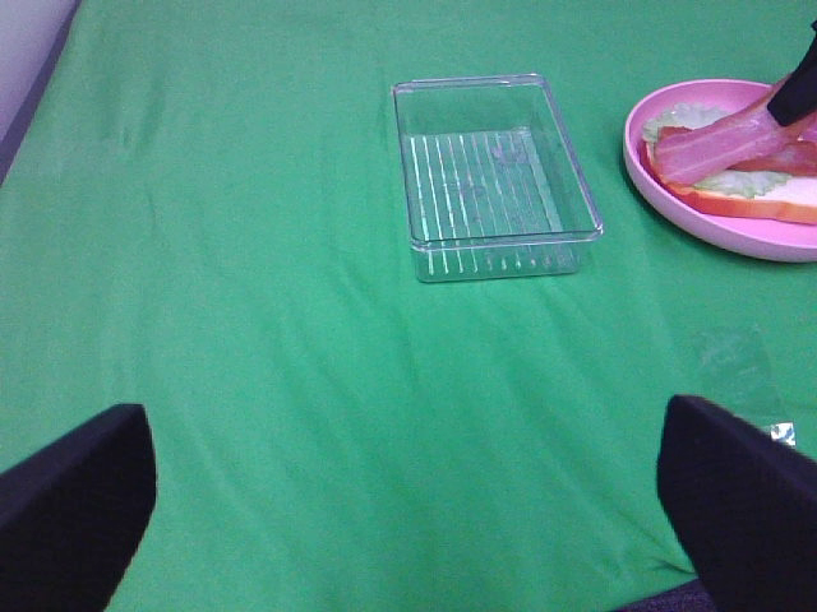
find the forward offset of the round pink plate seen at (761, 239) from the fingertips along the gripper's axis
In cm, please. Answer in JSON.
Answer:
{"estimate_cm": 32.6}
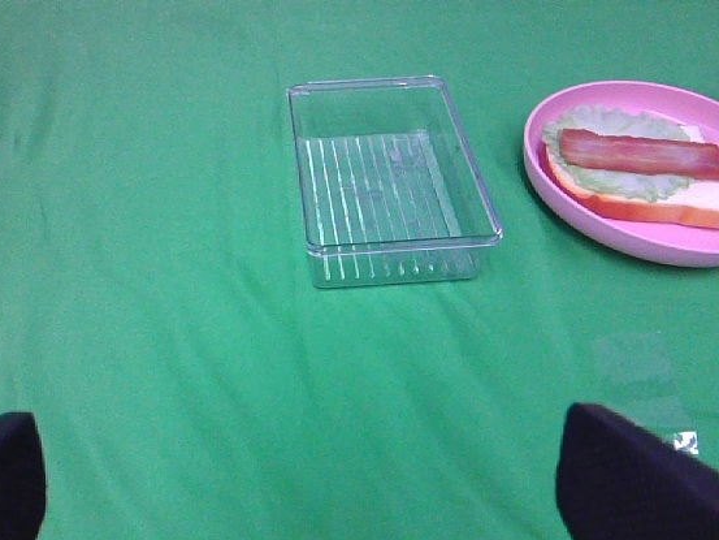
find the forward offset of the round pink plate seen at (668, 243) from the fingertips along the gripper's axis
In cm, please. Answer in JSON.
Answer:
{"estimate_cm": 32.6}
